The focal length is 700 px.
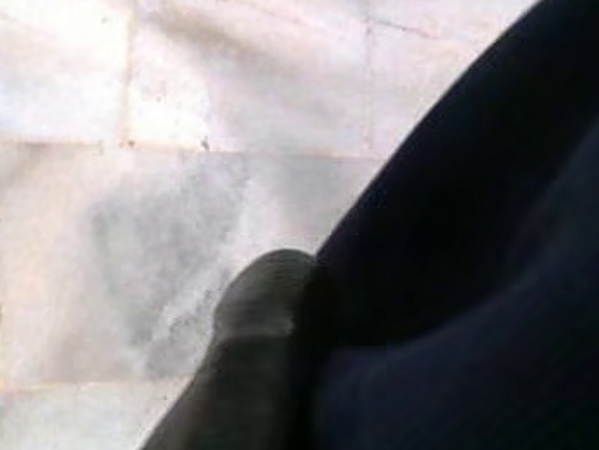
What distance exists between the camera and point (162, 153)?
0.790 metres

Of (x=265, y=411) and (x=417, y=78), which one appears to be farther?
(x=417, y=78)

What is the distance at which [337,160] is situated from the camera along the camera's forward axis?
2.705 feet

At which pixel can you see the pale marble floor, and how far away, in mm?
[9, 110], 779 mm

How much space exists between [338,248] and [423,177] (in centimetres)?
1.6

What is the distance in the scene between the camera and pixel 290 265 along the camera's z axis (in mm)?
94

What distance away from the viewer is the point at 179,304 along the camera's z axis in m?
0.736

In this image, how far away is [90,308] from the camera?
721 millimetres

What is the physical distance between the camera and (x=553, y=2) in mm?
81

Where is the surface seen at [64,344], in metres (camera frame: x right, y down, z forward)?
(-0.226, 0.117, 0.706)

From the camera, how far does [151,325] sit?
0.725 metres

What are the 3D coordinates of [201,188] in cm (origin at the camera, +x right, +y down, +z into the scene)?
(-10.4, -3.9, 78.4)

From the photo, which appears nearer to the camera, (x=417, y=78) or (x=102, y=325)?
(x=102, y=325)

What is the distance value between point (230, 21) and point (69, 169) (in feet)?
0.854

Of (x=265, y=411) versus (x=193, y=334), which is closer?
(x=265, y=411)

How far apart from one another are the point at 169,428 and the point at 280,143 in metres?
0.765

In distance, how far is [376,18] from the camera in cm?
90.0

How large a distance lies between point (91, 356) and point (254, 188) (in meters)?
0.245
